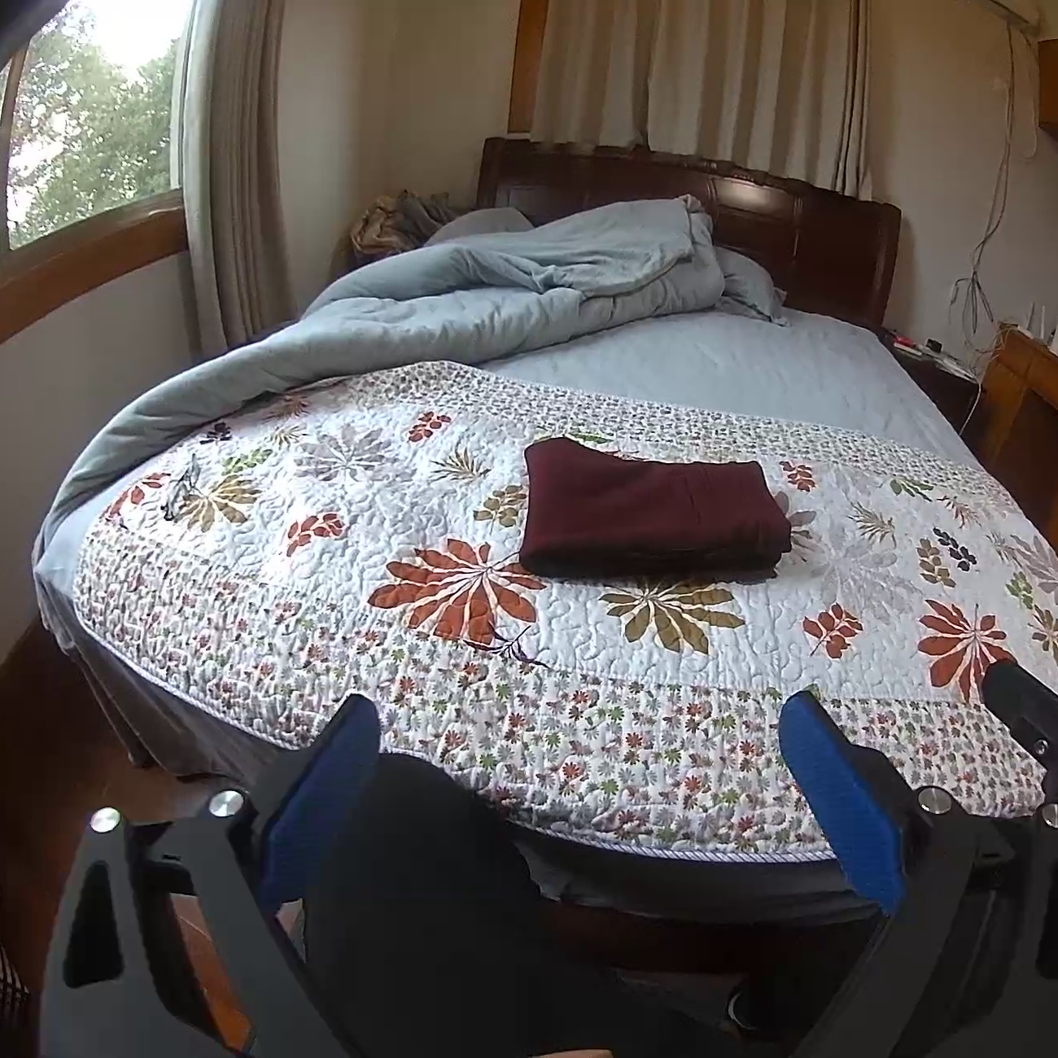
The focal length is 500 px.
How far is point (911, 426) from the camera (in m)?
0.97
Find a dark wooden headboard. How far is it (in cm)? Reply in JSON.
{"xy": [808, 229], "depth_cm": 156.4}
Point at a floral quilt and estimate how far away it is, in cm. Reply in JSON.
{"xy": [499, 652], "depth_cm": 45.2}
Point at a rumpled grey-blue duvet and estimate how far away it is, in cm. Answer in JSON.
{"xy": [499, 302], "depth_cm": 109.1}
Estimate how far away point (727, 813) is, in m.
0.36
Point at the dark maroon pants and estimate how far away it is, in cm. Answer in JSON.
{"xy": [649, 509], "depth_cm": 55.6}
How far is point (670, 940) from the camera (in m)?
0.61
